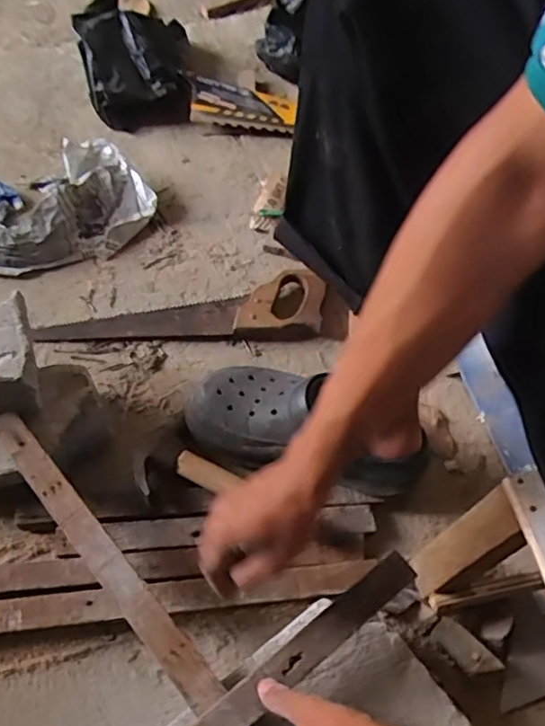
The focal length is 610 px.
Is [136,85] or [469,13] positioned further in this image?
[136,85]

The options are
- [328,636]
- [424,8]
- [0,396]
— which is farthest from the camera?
[0,396]

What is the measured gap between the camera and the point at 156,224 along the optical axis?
2.887 feet

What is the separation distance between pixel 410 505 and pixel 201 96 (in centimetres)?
71.2

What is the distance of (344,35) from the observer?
1.277 feet

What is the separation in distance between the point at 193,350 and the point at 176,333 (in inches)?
1.25

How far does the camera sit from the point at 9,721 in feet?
1.86

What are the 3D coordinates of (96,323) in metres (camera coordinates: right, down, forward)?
(-0.230, -0.051, 0.791)

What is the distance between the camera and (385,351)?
1.262ft

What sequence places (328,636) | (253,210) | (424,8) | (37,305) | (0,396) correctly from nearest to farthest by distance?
(424,8) < (328,636) < (0,396) < (37,305) < (253,210)

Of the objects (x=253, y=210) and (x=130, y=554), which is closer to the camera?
(x=130, y=554)

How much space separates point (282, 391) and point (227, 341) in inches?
5.79

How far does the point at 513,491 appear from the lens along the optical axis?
480 mm

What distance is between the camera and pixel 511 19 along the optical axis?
0.39m

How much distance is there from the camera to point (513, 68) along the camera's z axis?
40.4 cm

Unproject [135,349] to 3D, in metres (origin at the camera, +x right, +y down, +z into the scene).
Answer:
(-0.177, -0.016, 0.778)

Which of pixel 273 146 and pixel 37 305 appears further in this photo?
pixel 273 146

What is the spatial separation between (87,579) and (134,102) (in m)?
0.72

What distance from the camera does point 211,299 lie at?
2.684 ft

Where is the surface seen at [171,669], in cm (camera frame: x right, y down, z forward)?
(-8.7, 26.5, 50.7)

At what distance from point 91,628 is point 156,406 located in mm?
264

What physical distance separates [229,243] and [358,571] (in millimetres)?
490

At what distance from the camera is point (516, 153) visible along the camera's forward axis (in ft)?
1.03
